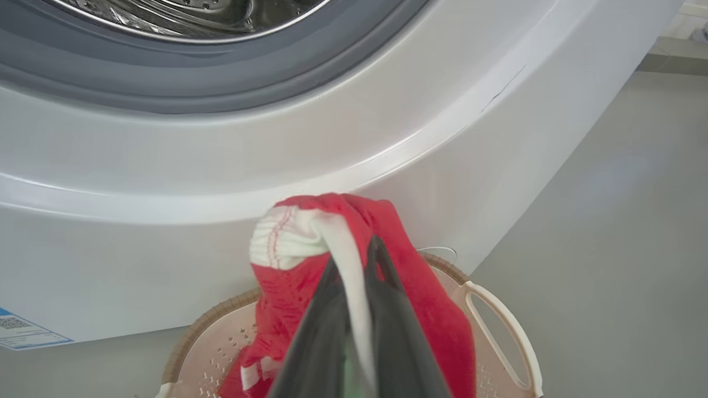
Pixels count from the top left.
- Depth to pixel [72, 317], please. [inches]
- around 11.5 in
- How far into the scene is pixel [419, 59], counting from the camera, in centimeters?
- around 19.0 cm
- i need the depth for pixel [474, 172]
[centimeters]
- around 26.4 cm
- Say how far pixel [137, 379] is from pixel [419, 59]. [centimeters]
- around 47.9 cm
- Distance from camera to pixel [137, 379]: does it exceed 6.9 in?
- yes
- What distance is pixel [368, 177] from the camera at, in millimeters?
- around 234 mm
